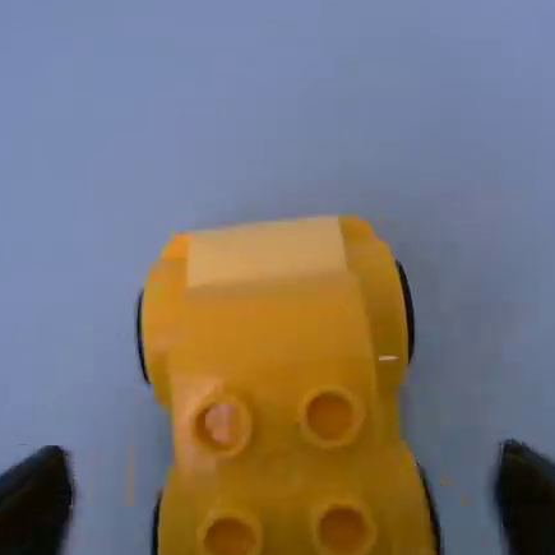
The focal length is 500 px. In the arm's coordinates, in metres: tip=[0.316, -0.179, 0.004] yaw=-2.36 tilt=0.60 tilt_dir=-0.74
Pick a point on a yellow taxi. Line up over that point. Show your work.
Yellow taxi: pixel (269, 347)
Spot straight below the gripper: (281, 471)
Gap right in the picture: about -0.002 m
Gap up in the picture: about 0.023 m
Picture right, in the arm's axes = (cos(yaw), sin(yaw)) = (cos(-2.36), sin(-2.36)) = (-0.710, -0.704)
Picture up, in the arm's axes = (-sin(yaw), cos(yaw)) = (0.704, -0.710)
Move = gap right * picture right + gap up * picture up = -0.002 * (-0.710, -0.704) + 0.023 * (0.704, -0.710) = (0.018, -0.015) m
Goal = tip + move = (0.316, -0.179) + (0.018, -0.015) = (0.334, -0.194) m
Length of the move = sqrt(0.018^2 + (-0.015)^2) = 0.023 m
Lined up to begin with (within 0.02 m)? 0.023 >= 0.02, so no
